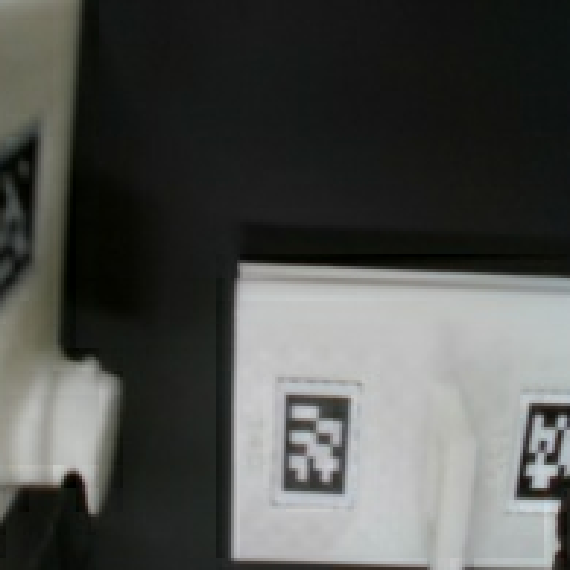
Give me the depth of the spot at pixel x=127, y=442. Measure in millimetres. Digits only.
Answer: 156
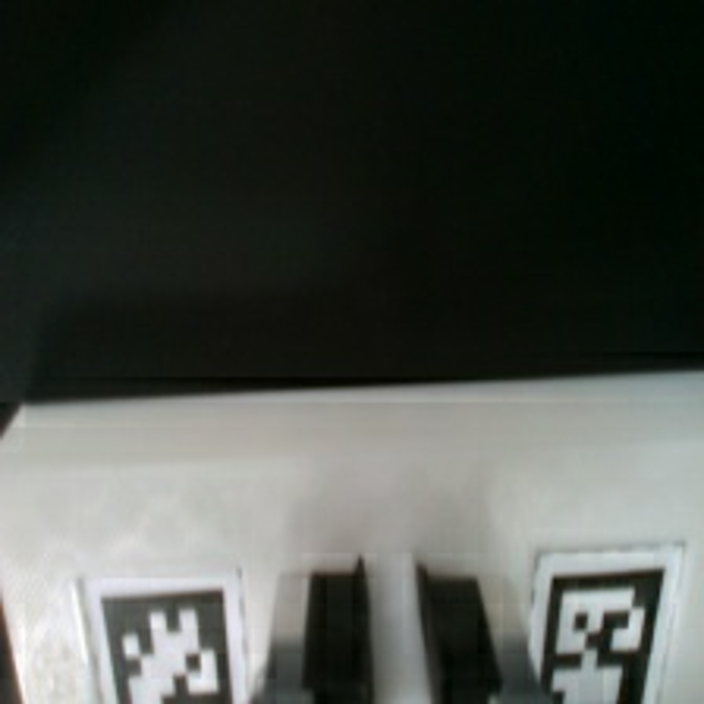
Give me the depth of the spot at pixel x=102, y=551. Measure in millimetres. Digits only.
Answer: 69
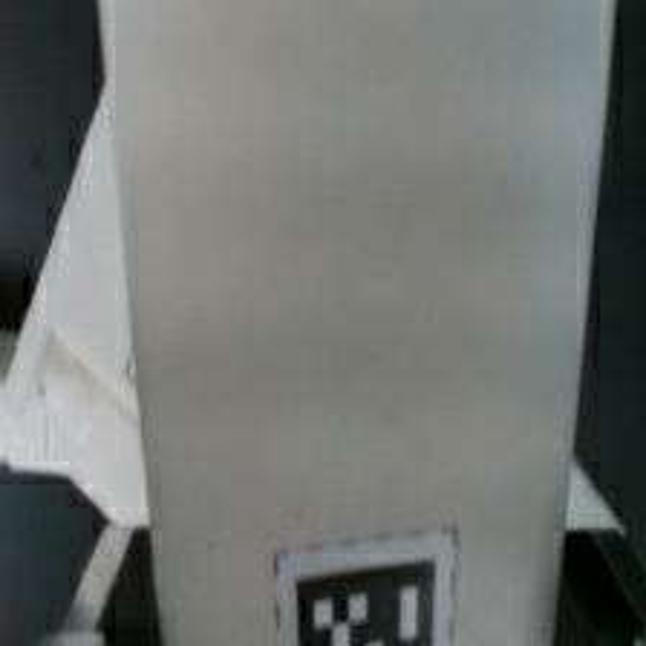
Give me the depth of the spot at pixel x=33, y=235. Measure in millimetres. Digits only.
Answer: 209
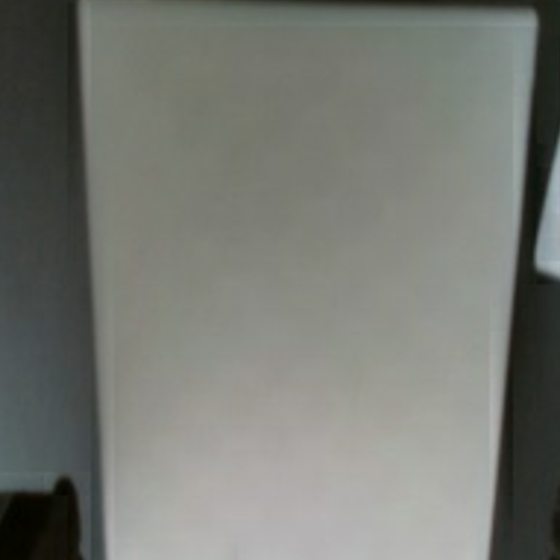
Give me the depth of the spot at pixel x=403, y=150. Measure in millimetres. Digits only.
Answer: 68
